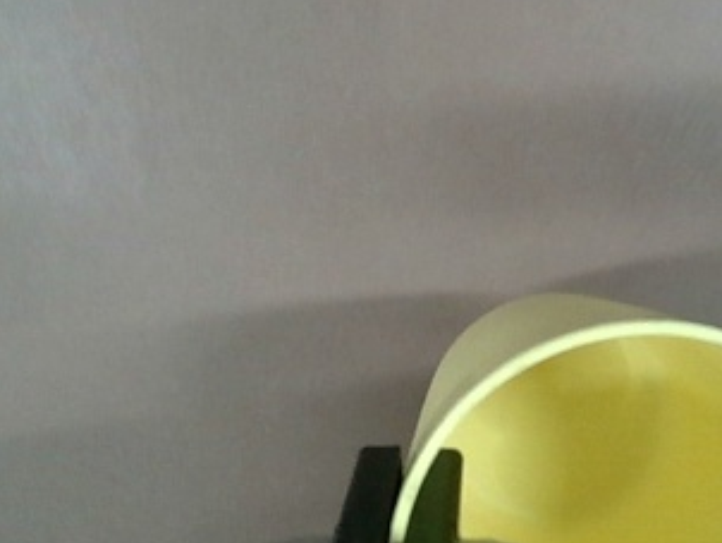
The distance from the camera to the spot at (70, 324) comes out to two hundred thirty-five millimetres.
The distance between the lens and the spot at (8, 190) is two hundred thirty millimetres.
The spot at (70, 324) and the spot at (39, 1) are seventy-seven millimetres apart.
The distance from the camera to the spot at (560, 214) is two hundred twenty-seven millimetres.
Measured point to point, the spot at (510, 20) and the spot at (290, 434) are one hundred sixteen millimetres apart.
